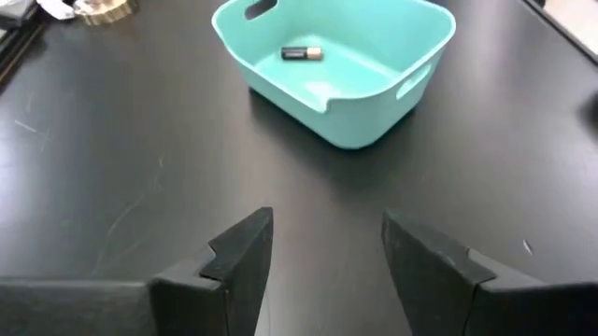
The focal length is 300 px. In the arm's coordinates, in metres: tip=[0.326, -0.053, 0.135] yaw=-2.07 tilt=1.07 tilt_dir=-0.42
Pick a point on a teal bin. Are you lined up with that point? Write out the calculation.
Teal bin: at (341, 70)
Going straight down, the gripper lands at: (342, 324)
Gap right in the image ~ 0.024 m
Gap up in the image ~ 0.297 m
Image right, in the arm's axes = (cos(yaw), sin(yaw)) = (cos(-2.07), sin(-2.07)) = (-0.479, -0.878)
Image up, in the arm's axes = (-sin(yaw), cos(yaw)) = (0.878, -0.479)
Move = gap right * image right + gap up * image up = 0.024 * (-0.479, -0.878) + 0.297 * (0.878, -0.479) = (0.249, -0.163) m
Target = tip + move = (0.326, -0.053) + (0.249, -0.163) = (0.575, -0.216) m
Length of the move = sqrt(0.249**2 + (-0.163)**2) = 0.298 m
Lined up (within 0.02 m)? 0.298 >= 0.02, so no
